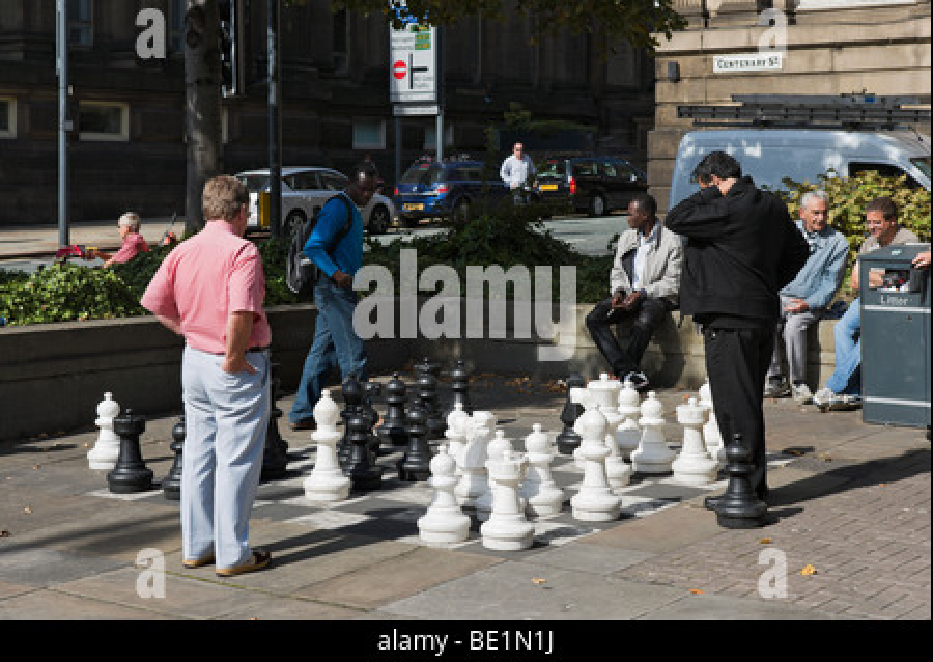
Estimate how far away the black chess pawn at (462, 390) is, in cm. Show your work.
Edge pixels: (461, 360), (467, 413)
Real size: about 37.9 cm
Size in pixels = sqrt((467 - 461)^2 + (413 - 360)^2) = 53 px
Focal length: about 1520 px
Depth = focal length * real size / size in pixels = 1520 * 37.9 / 53 = 1086.9 cm
